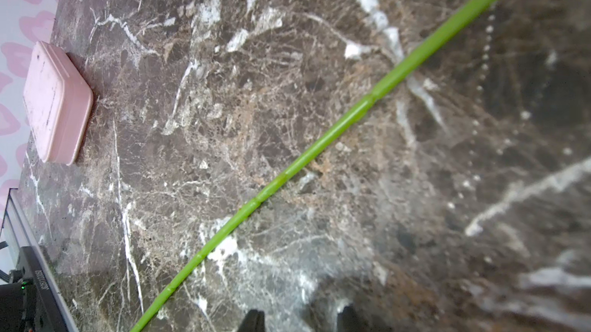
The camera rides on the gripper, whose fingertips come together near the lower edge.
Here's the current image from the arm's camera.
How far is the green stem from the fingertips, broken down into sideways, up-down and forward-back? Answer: 34 millimeters to the right / 73 millimeters up / 40 millimeters forward
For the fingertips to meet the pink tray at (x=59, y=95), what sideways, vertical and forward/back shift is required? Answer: 242 millimeters to the left / 42 millimeters up / 202 millimeters forward
